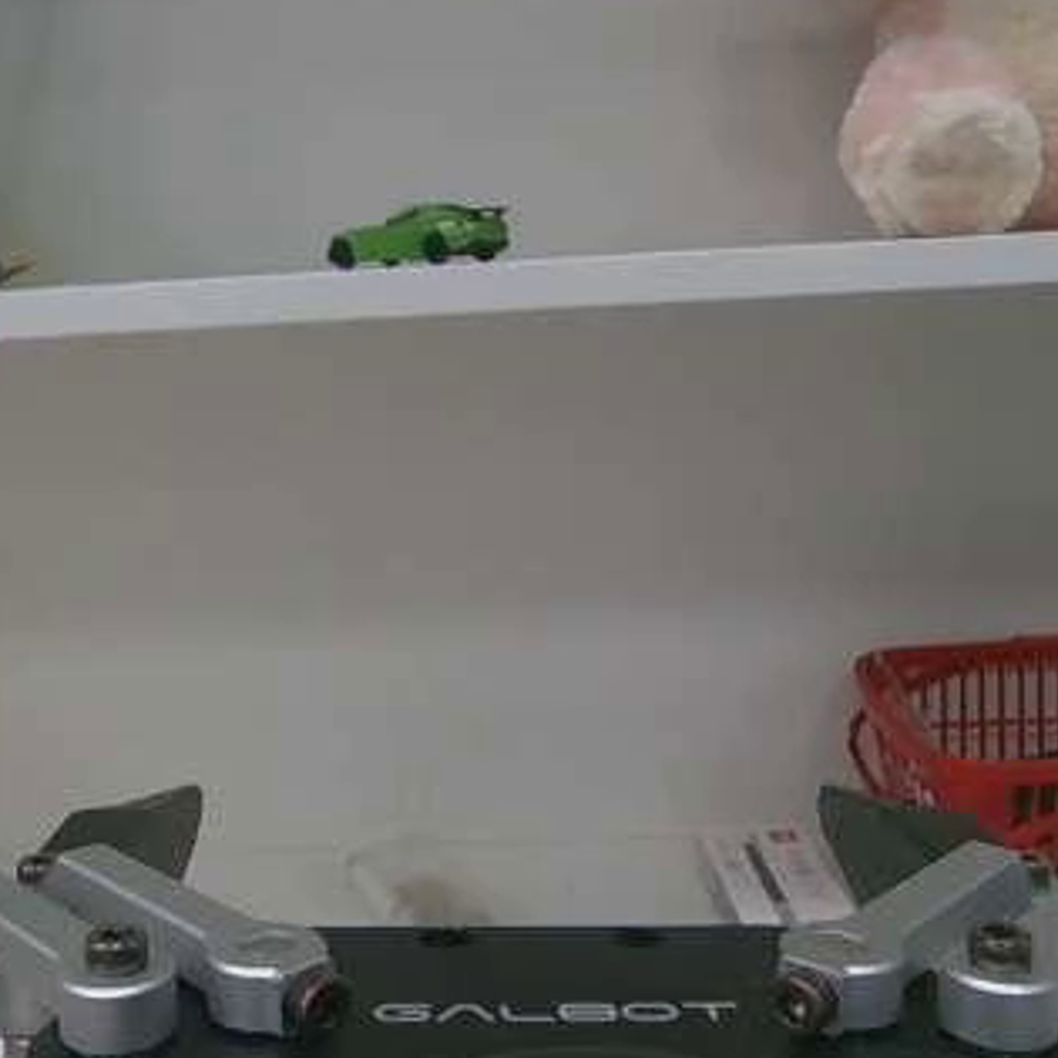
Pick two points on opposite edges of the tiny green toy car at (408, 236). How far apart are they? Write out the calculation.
Actual size ≈ 7.7 cm
Edge pixels: (332, 242), (510, 229)
Size in the image = √((510 - 332)² + (242 - 229)²) = 178 px
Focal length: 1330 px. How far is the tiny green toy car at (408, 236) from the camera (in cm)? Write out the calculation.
Depth = focal length · actual size / size in the image = 1330 · 7.7 / 178 = 57.5 cm
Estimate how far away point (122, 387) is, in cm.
75.1
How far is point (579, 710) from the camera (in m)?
0.774
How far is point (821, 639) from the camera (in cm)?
75.9
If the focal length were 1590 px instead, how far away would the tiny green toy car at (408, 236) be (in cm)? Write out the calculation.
Depth = focal length · actual size / size in the image = 1590 · 7.7 / 178 = 68.8 cm
